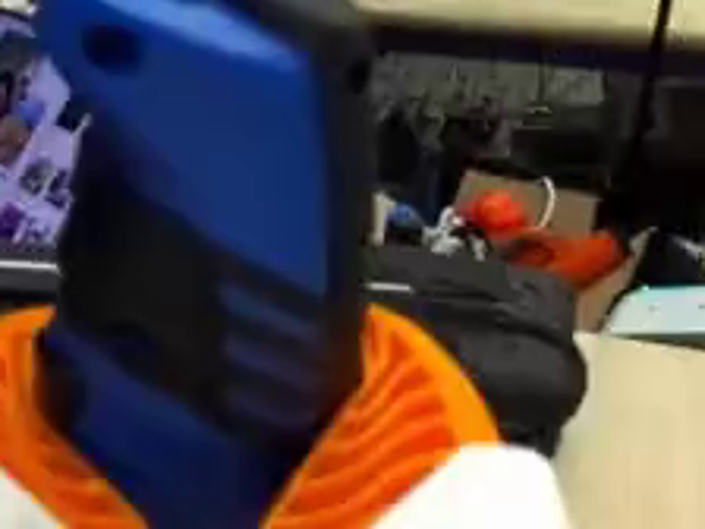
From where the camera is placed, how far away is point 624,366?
0.865 meters

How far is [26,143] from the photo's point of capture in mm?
852

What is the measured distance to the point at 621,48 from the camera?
8.461ft

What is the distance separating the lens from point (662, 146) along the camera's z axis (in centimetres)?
336.4

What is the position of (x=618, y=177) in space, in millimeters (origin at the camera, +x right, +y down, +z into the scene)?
(686, -230, 3179)

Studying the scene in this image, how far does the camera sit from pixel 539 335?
768 mm

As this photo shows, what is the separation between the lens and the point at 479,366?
71.1 centimetres

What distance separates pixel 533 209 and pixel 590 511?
0.759 metres

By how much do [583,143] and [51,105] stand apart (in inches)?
122.07

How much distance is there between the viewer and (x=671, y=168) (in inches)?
125.90

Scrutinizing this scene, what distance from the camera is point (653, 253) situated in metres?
1.295

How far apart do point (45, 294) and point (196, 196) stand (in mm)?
124

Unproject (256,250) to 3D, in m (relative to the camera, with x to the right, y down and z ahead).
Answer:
(-0.013, -0.002, 0.159)

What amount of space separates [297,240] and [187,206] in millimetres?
16

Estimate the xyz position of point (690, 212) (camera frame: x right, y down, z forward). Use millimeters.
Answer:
(837, -133, 3070)

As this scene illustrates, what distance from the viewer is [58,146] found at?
833 millimetres
